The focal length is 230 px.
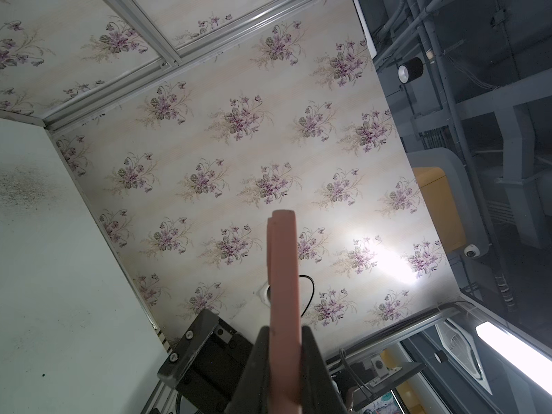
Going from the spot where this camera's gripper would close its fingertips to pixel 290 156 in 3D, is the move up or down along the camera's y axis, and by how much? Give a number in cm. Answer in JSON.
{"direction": "up", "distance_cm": 20.2}

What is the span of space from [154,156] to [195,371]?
65.3 centimetres

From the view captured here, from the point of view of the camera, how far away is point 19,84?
0.55 meters

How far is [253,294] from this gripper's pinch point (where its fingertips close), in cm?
75.6

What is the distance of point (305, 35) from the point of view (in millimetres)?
695

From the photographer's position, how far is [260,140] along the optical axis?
2.426ft

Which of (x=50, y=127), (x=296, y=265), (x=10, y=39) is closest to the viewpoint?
(x=296, y=265)

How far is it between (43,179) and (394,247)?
3.303 ft

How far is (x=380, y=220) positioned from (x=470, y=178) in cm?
202.4

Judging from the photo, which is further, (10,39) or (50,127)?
(50,127)

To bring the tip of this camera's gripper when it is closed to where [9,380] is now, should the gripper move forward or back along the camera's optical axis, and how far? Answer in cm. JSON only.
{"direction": "forward", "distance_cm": 29.1}

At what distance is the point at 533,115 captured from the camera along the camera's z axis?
1.86 metres

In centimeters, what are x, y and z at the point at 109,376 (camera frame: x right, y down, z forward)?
(-36.5, 35.0, 53.2)

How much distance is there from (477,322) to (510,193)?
6.010 feet

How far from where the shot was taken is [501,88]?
1.67 m

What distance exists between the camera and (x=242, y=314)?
817 millimetres

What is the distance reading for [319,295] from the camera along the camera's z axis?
808 mm

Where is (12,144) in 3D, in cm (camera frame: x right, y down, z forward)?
(-58.9, -13.2, 54.4)

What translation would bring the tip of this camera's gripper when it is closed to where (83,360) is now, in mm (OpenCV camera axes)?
(-396, 243, 401)

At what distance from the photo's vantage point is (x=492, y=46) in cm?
210.0

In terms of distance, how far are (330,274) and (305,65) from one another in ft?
2.10

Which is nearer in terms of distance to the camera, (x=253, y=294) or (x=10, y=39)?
(x=10, y=39)

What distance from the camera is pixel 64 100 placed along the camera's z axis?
65.4 cm

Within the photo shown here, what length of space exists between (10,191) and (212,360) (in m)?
0.57

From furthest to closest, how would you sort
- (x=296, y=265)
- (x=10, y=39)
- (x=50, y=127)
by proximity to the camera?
(x=50, y=127) → (x=10, y=39) → (x=296, y=265)

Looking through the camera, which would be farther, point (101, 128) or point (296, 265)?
point (101, 128)

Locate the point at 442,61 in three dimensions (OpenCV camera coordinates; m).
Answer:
(1.484, -1.207, 1.985)
